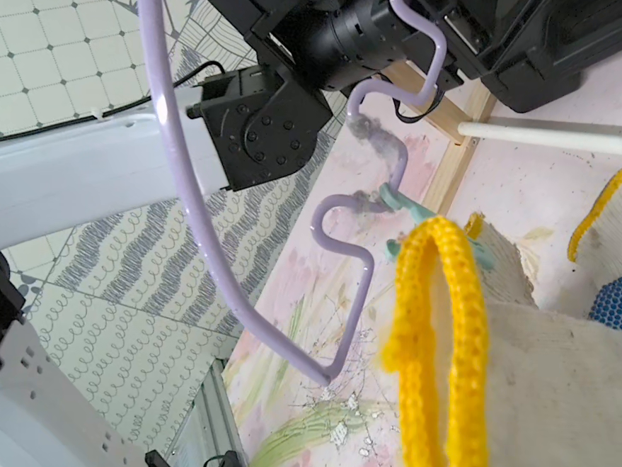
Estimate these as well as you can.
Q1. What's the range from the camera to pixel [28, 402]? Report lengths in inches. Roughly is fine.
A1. 17 inches

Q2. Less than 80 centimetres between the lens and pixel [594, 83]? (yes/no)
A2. Yes

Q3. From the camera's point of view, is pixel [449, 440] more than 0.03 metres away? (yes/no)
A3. Yes

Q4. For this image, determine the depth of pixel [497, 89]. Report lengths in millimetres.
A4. 377 millimetres

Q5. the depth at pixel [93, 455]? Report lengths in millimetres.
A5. 468 millimetres

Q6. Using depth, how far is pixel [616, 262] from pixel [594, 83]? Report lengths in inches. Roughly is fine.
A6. 6 inches

